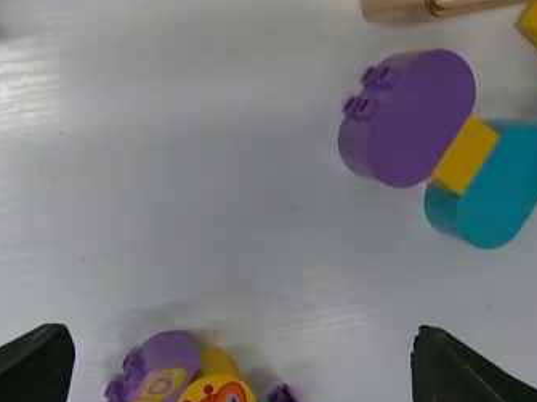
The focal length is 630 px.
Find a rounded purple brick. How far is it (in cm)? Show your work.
Position in the image: (406, 117)
Edge pixels: (364, 177), (446, 50)
Size in pixels = √((446 - 364)² + (177 - 50)²) = 151 px
True size ≈ 6.3 cm
Depth = focal length × true size / size in pixels = 630 × 6.3 / 151 = 26.3 cm
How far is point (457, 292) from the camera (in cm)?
33.9
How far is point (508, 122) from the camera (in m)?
0.301
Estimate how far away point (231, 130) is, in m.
0.285
